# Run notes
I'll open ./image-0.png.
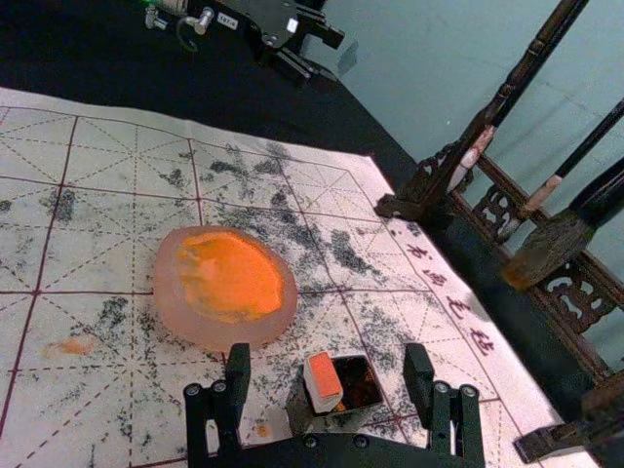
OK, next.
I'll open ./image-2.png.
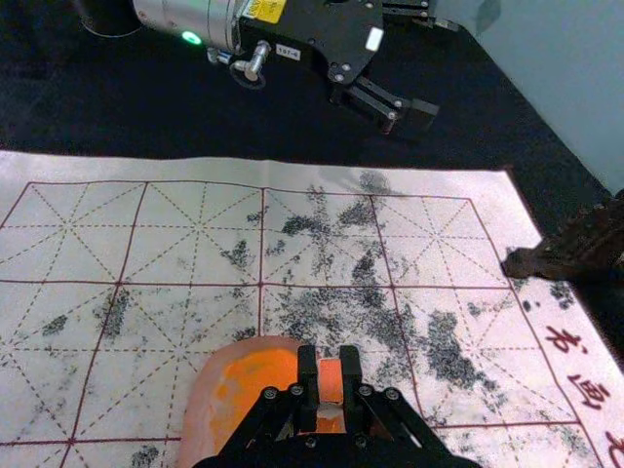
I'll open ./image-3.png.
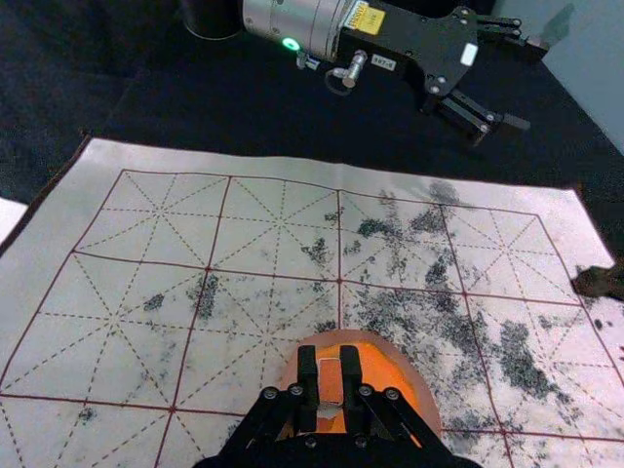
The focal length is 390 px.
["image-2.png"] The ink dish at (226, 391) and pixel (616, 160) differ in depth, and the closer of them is the ink dish at (226, 391).
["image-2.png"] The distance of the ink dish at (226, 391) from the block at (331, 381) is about 8.8 centimeters.
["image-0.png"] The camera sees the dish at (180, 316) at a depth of 21.9 centimeters.
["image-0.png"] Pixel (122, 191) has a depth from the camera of 29.7 centimeters.
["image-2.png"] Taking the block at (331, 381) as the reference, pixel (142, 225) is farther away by 14.6 centimeters.
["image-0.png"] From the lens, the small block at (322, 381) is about 15.2 centimeters away.
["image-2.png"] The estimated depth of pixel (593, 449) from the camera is 22.6 centimeters.
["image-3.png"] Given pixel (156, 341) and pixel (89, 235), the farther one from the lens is pixel (89, 235).
